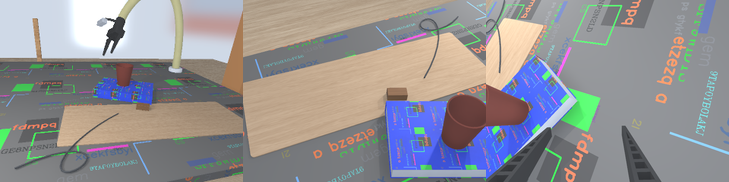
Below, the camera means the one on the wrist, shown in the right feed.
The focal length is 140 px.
> which one is more distant the book at [540, 115] or the surface at [715, 175]
The book at [540, 115]
> Quick one: depth of the cup at [504, 108]?
9.9 inches
> Tell which is farther away: the surface at [498, 61] or the surface at [492, 142].
The surface at [498, 61]
> The surface at [550, 175] is it farther from camera than the surface at [711, 150]? (yes/no)
Yes
> Check whether the distance from the camera to the surface at [496, 5] is below 40 inches. (yes/no)
Yes
> Check: the surface at [588, 112] nearer than 7 inches to camera? (yes/no)
No
